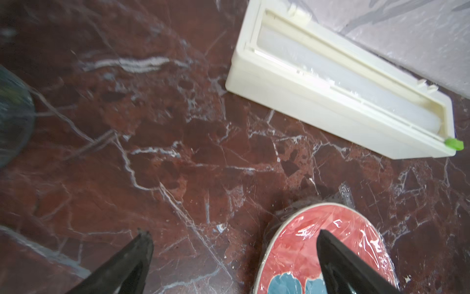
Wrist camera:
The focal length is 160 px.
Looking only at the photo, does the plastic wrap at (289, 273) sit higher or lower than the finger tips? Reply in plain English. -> The plastic wrap at (289, 273) is lower in the photo.
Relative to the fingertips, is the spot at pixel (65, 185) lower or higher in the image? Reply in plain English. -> In the image, the spot at pixel (65, 185) appears higher than the fingertips.
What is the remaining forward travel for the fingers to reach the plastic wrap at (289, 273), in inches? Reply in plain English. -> For the fingertips to be even with the plastic wrap at (289, 273), the arm must advance 2.2 inches.
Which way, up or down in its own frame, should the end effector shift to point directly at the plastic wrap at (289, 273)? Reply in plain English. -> In the gripper's frame, the vertical direction toward the plastic wrap at (289, 273) is down.
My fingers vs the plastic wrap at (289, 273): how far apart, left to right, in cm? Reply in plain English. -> Measured left/right from the fingertips, the plastic wrap at (289, 273) sits 7.1 centimeters right.
